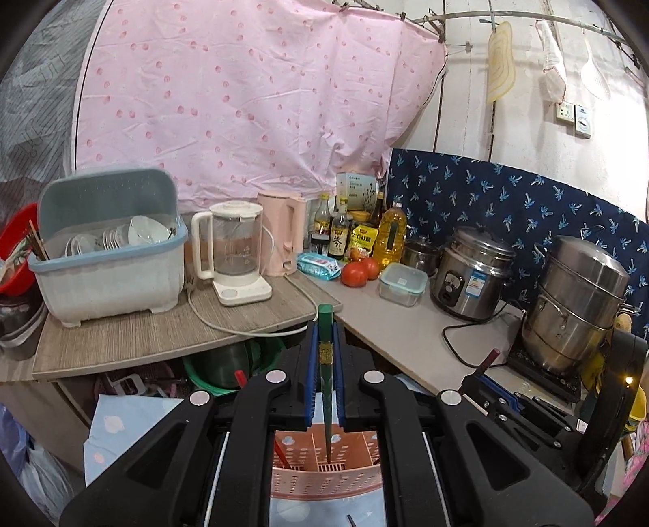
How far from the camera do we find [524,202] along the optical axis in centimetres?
67.1

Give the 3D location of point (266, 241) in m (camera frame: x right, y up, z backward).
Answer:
(-0.167, 0.064, -0.698)

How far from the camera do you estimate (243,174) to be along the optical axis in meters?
0.739

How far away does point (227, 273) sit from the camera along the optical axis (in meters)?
0.590

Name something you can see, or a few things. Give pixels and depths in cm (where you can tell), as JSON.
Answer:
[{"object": "red chopstick", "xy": [280, 454]}, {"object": "wooden shelf", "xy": [142, 337], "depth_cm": 39.5}, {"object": "dish rack", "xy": [110, 260], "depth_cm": 33.9}, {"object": "pink utensil basket", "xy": [325, 480]}, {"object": "steel pot", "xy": [576, 300]}, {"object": "green chopstick", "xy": [325, 377]}]

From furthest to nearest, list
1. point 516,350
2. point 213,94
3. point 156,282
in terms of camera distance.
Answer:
point 213,94 > point 516,350 > point 156,282

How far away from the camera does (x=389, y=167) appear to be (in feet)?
3.743

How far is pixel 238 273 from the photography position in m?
0.599

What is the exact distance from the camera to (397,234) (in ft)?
2.834

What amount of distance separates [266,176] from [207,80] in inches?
15.33

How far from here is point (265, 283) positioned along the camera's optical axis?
0.644 m

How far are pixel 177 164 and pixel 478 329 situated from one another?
102.3cm

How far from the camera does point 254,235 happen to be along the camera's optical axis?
598 mm

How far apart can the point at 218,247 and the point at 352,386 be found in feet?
1.865

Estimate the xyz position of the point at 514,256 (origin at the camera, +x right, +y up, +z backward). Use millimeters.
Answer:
(575, 20, -601)

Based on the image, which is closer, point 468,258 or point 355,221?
point 468,258

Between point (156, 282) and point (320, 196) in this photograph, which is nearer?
point (156, 282)

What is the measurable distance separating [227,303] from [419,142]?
1.117 m
